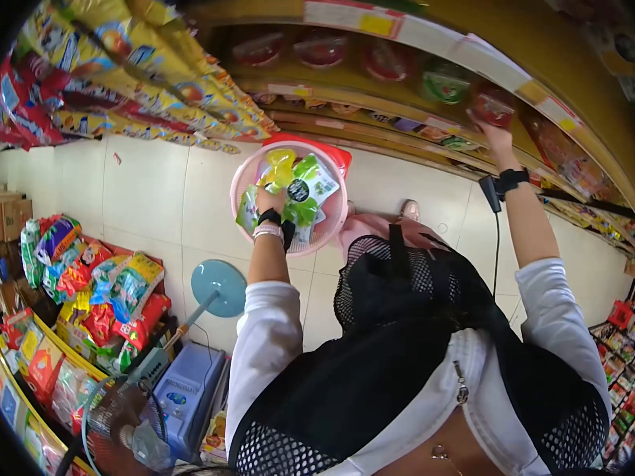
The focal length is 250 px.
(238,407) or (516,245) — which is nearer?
(238,407)

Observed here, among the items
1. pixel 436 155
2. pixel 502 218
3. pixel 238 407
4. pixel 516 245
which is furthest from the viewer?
pixel 436 155

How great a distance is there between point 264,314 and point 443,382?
0.218 meters

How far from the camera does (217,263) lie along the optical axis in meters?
1.418

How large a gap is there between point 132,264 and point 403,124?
1.493 m

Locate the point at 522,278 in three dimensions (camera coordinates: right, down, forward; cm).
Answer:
(29.1, 6.0, 25.3)

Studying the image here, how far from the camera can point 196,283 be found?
135.4 cm

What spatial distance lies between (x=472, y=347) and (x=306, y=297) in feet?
3.983

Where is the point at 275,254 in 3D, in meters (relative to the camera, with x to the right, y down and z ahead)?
(-0.071, 0.027, 0.409)

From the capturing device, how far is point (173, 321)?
1.353 m

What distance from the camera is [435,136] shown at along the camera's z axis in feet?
1.981

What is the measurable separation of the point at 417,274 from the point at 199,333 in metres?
1.554

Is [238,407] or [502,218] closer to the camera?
[238,407]

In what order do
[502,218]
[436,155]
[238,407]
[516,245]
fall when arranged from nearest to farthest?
1. [238,407]
2. [516,245]
3. [502,218]
4. [436,155]

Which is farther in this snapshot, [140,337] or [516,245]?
[140,337]

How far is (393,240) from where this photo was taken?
49.1 centimetres

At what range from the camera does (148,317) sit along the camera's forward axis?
115.0 centimetres

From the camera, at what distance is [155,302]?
4.085 ft

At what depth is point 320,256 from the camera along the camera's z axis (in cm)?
129.0

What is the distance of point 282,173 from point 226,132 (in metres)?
0.265

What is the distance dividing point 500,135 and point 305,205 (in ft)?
1.675

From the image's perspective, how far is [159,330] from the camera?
1.219 meters

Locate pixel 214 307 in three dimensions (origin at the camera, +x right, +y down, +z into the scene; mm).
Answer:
(-577, 388, 1242)
